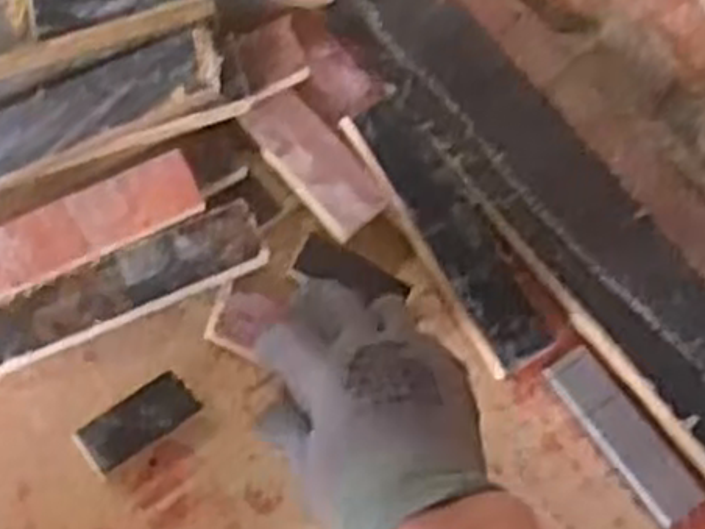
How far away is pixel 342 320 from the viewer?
1.795ft

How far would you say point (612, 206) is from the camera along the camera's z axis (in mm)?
673

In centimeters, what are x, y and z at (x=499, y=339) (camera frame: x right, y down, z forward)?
(7.7, 4.2, 63.1)

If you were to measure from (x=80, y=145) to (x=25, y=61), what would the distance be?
61 mm

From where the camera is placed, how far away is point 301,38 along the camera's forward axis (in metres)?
0.639

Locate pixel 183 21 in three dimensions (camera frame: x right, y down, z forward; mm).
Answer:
(-91, -128, 605)

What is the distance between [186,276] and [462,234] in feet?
0.508

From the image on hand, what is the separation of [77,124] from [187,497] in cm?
20.5

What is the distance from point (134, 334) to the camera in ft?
1.958

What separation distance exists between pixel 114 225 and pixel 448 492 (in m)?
0.229

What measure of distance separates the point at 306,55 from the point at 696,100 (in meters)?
0.237

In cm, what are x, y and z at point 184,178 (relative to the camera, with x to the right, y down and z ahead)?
(-9.1, -4.6, 60.4)

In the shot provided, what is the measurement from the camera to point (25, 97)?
1.944 ft

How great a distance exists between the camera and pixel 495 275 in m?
0.644

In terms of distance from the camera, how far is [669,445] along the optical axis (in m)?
0.637

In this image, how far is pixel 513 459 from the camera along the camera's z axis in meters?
0.622

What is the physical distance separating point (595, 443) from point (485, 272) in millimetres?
109

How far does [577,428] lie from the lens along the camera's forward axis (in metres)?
0.635
